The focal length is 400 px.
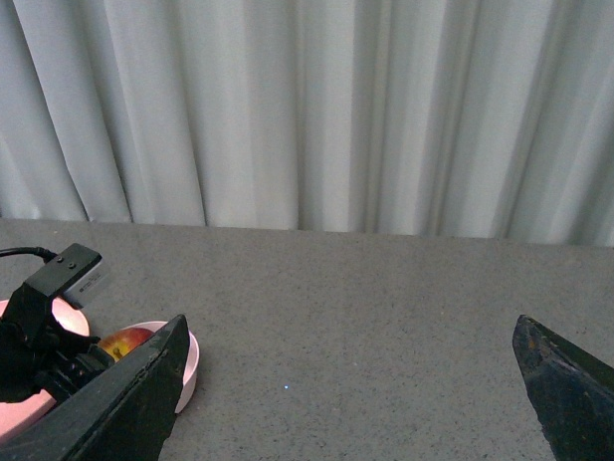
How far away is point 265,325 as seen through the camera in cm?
51.5

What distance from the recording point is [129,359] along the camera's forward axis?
80 mm

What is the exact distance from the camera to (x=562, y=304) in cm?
54.3

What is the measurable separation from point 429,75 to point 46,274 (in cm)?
54.8

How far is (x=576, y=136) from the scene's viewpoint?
2.009 ft

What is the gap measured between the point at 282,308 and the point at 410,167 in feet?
1.066

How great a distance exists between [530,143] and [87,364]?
693 mm

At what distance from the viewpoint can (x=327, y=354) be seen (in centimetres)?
46.9

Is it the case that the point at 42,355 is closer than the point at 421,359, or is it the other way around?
the point at 42,355

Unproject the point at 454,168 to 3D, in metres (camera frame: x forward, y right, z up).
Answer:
(0.697, 0.260, 0.109)

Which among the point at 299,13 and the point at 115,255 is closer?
the point at 299,13

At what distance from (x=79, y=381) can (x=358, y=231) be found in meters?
0.533

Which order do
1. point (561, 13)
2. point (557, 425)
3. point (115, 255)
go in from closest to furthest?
point (557, 425) → point (561, 13) → point (115, 255)

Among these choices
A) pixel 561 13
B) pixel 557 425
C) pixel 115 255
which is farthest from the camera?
pixel 115 255

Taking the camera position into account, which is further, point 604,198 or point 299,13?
point 604,198

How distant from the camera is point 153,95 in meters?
0.616

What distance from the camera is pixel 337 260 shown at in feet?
2.104

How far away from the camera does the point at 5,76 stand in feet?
2.024

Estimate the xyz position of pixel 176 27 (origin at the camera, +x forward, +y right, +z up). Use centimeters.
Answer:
(58.6, -19.2, 30.0)

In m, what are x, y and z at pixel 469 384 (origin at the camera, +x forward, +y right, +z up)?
(0.428, 0.178, -0.169)

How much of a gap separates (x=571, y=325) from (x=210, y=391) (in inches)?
18.14

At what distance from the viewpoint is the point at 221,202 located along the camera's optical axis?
73.7cm

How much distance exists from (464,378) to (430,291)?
0.156 metres
